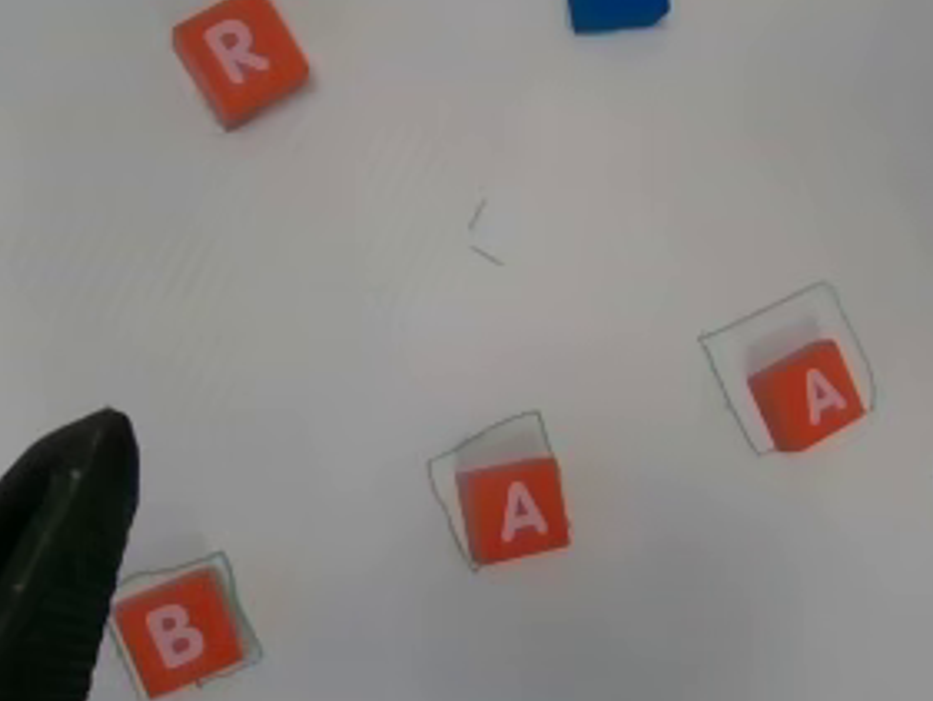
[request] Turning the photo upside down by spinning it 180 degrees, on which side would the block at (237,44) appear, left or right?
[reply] Right.
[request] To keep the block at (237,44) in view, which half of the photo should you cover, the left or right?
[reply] Right.
